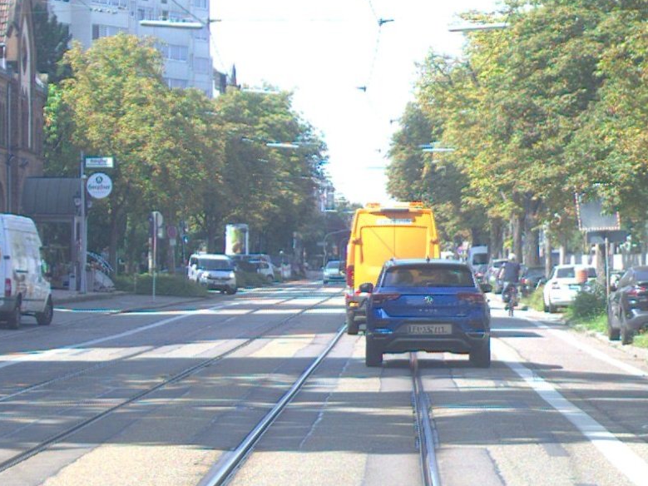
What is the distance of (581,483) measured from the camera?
1915 cm

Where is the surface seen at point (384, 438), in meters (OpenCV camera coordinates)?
(0.51, 1.62, 23.68)

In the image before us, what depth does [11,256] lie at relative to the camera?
63884mm

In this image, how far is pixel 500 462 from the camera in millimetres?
20732

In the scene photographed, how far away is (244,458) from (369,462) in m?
1.21

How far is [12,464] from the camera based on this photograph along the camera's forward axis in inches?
795

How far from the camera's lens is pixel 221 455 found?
21538 mm

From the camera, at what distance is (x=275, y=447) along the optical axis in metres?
23.0

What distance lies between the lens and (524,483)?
62.8 ft

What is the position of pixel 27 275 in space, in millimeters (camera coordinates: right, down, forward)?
(-6625, 704, 63865)

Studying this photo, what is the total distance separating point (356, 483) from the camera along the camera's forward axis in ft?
62.1

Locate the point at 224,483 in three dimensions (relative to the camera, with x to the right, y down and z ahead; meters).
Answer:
(-0.67, 1.60, 19.04)

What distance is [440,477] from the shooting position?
19493 mm
